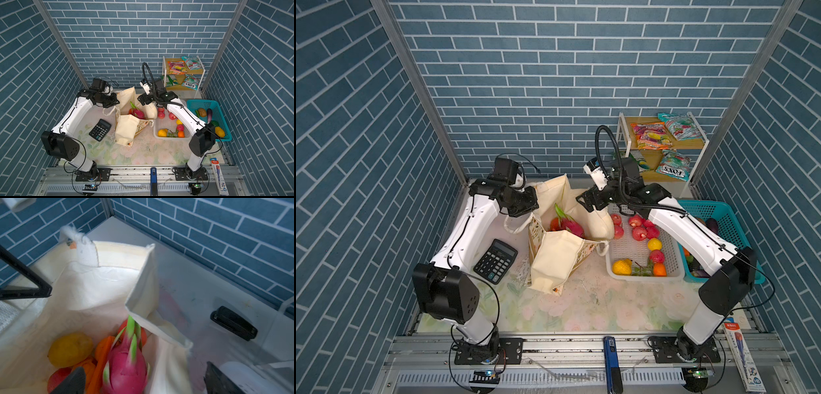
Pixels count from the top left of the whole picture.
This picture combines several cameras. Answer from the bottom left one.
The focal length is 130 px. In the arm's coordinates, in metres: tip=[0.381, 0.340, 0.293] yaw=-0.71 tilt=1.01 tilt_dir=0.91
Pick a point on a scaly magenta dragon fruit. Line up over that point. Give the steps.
Scaly magenta dragon fruit: pixel (126, 373)
Where the gripper would land: (151, 378)
Offset right in the image ≈ -0.039 m
Offset up in the image ≈ 0.006 m
Image right, in the arm's axes = (cos(yaw), sin(yaw)) = (cos(-0.71), sin(-0.71)) = (0.758, -0.652)
Image up, in the arm's axes = (-sin(yaw), cos(yaw)) = (0.652, 0.758)
Move = offset right × image right + offset up × image up = -0.039 × (0.758, -0.652) + 0.006 × (0.652, 0.758) = (-0.026, 0.030) m
Goal = tip + move = (0.381, 0.340) + (-0.026, 0.030) = (0.355, 0.370) m
Length of the move = √((-0.026)² + 0.030²) = 0.040 m
Lined up to begin with (within 0.02 m)? 0.040 ≥ 0.02, so no
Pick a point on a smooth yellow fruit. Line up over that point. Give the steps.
Smooth yellow fruit: pixel (70, 349)
Where the gripper would land: (151, 378)
Offset right in the image ≈ -0.159 m
Offset up in the image ≈ 0.048 m
Image right, in the arm's axes = (cos(yaw), sin(yaw)) = (cos(-0.71), sin(-0.71)) = (0.758, -0.652)
Image up, in the arm's axes = (-sin(yaw), cos(yaw)) = (0.652, 0.758)
Move = offset right × image right + offset up × image up = -0.159 × (0.758, -0.652) + 0.048 × (0.652, 0.758) = (-0.089, 0.140) m
Goal = tip + move = (0.381, 0.340) + (-0.089, 0.140) = (0.292, 0.480) m
Length of the move = √((-0.089)² + 0.140²) = 0.166 m
Lined up to begin with (within 0.02 m)? 0.166 ≥ 0.02, so no
